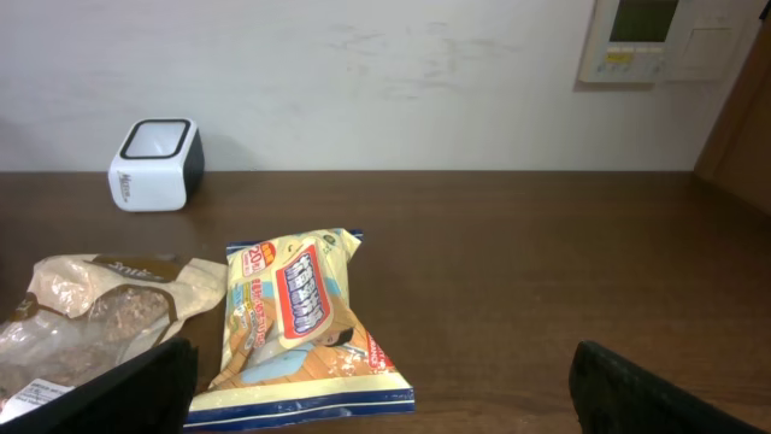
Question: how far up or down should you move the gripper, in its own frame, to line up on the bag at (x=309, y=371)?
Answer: 11.1 cm down

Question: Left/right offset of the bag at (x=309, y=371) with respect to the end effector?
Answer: 4.4 cm to the left

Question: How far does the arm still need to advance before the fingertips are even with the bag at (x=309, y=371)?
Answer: 10.1 cm

